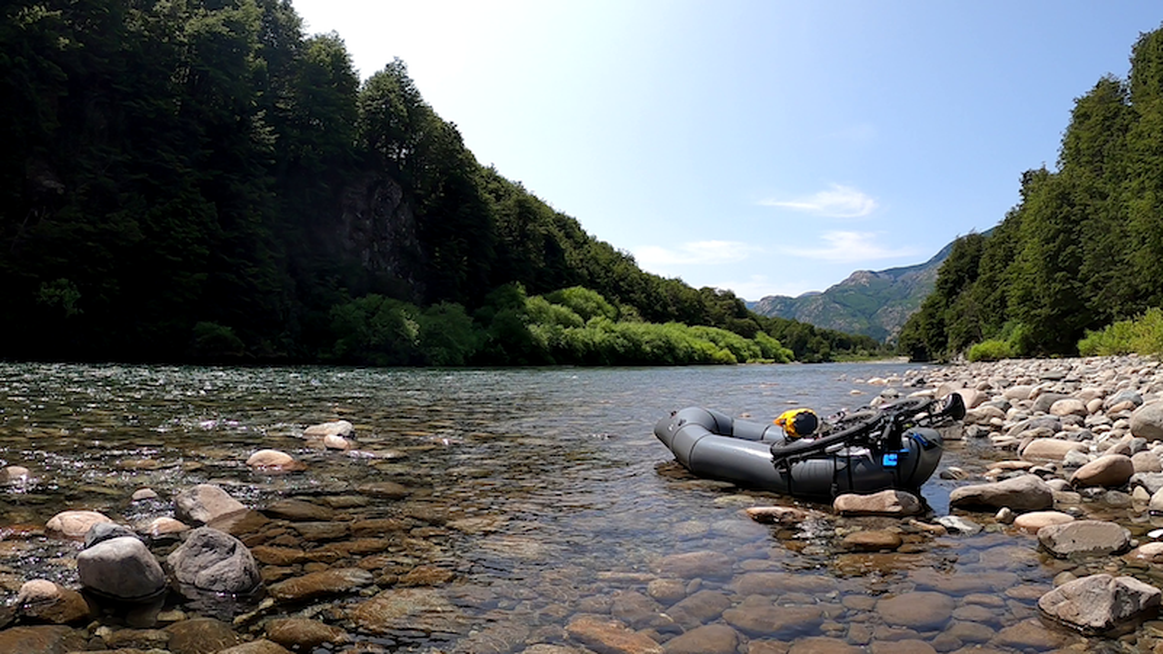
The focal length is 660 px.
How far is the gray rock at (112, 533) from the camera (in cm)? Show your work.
Edge pixels: (83, 545), (134, 532)
Physical size ≈ 37.2 cm
Size in pixels = √((134 - 83)² + (545 - 532)²) = 53 px
Distance = focal length × physical size / size in pixels = 660 × 37.2 / 53 = 463.2 cm
